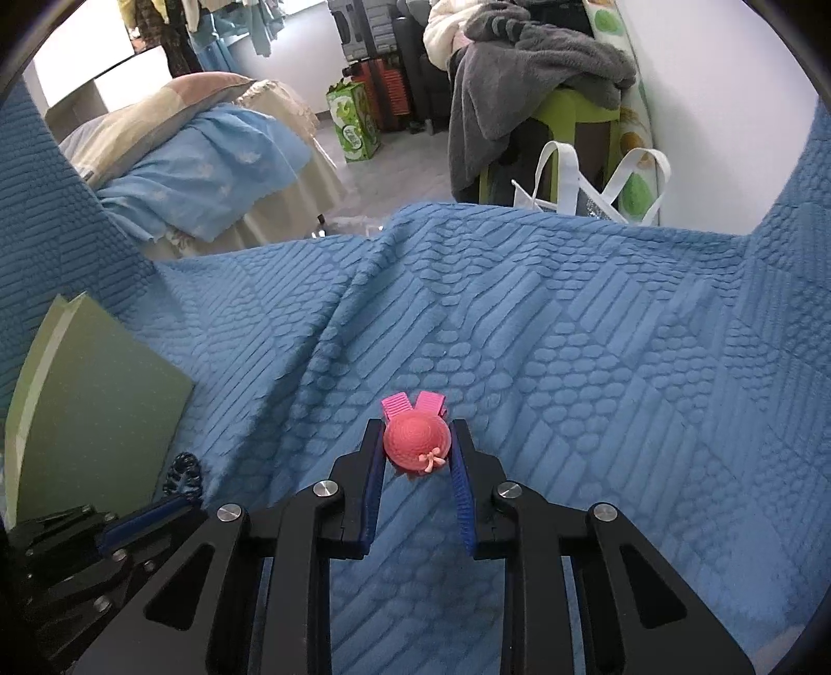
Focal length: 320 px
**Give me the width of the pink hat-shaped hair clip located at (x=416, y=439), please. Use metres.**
Approximately 0.024 metres.

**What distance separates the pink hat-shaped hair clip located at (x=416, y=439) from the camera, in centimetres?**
Approximately 10.9 centimetres.

